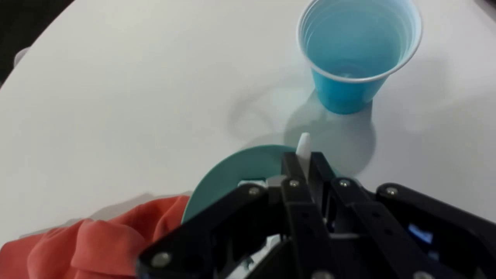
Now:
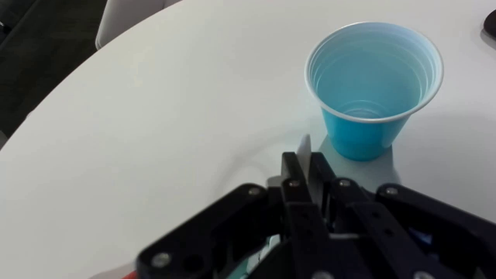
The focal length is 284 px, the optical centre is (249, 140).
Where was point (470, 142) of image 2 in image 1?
[442, 98]
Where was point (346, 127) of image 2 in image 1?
[332, 86]
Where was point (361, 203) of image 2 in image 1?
on the gripper
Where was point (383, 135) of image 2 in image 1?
[365, 92]
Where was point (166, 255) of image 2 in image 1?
on the gripper
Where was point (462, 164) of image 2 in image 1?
[432, 117]
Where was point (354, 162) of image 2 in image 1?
[338, 115]
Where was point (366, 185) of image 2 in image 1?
[347, 135]
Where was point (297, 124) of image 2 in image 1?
[286, 78]
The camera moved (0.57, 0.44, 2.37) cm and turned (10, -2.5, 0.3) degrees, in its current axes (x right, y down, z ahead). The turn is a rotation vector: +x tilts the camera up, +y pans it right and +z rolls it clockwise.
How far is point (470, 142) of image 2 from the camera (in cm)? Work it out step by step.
Match in image 1: (442, 98)
Lens distortion: small
Without the rotation = (442, 98) rotated by (-10, 2.5, -0.3) degrees = (458, 146)
Parallax in x = 458 − 470 = -12 px
Pixels from centre = 458 − 249 = 209 px
Depth = (focal length × move right − pixels from centre × move ahead) ÷ parallax = (284 × 0.57 − 209 × 2.37) ÷ (-12) = (161.88 − 495.33) ÷ (-12) = -333.45 ÷ (-12) = 27.8 cm
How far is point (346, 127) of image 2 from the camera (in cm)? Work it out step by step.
Match in image 1: (332, 86)
Lens distortion: small
Without the rotation = (332, 86) rotated by (-10, 2.5, -0.3) degrees = (344, 135)
Parallax in y = 135 − 127 = 8 px, too small to triangulate
Estimated depth ≈ 22.8 cm
